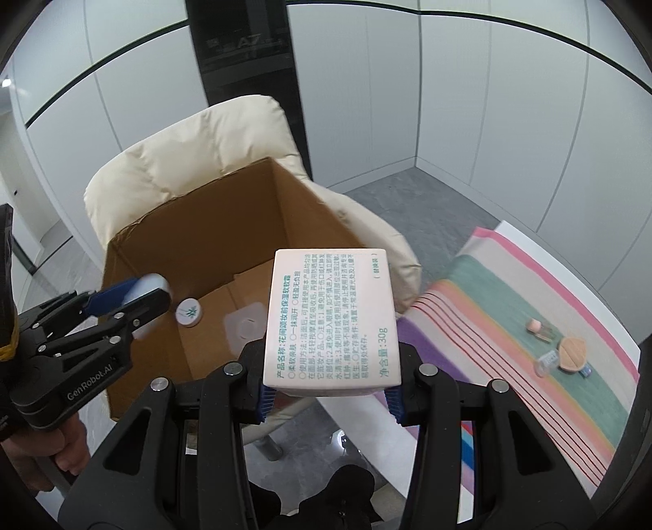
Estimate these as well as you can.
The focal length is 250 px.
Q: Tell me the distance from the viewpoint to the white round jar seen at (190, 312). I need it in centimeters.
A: 41.0 centimeters.
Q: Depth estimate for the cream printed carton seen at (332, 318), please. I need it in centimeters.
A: 7.8 centimeters.
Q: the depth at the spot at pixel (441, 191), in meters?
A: 1.320 meters.
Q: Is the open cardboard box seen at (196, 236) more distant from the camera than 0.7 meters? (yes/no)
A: No.
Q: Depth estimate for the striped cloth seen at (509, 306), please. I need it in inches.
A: 13.3 inches.
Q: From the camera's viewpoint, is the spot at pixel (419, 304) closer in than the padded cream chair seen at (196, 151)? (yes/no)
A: Yes.
